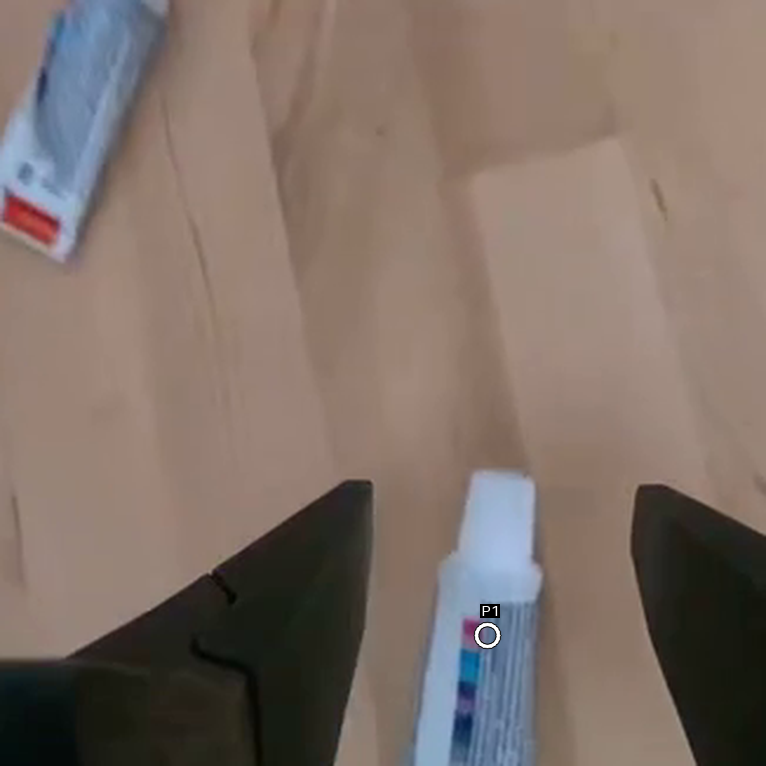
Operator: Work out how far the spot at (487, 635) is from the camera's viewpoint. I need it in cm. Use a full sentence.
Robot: The spot at (487, 635) has a depth from the camera of 17.0cm.
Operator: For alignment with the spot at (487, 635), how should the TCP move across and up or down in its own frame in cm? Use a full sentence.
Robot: The gripper is lined up with the spot at (487, 635) once it moves 0.1cm left and 5.7cm down.
